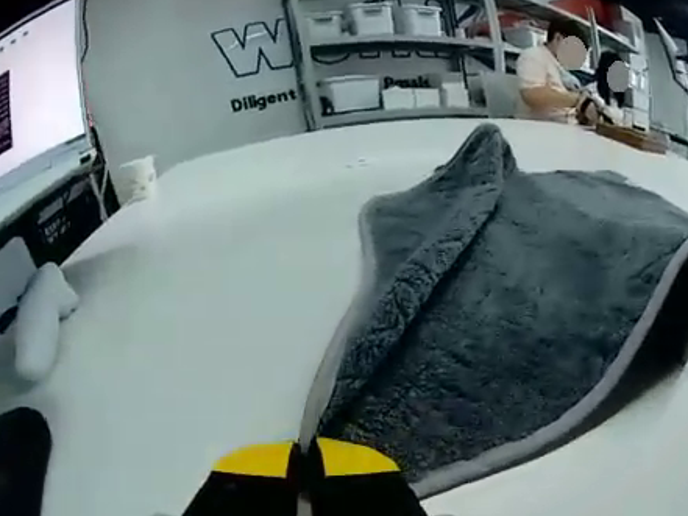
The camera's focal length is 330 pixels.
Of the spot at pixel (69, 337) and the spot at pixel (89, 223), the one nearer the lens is the spot at pixel (69, 337).
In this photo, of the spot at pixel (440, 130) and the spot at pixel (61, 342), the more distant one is the spot at pixel (440, 130).
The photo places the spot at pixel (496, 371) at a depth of 130 mm.
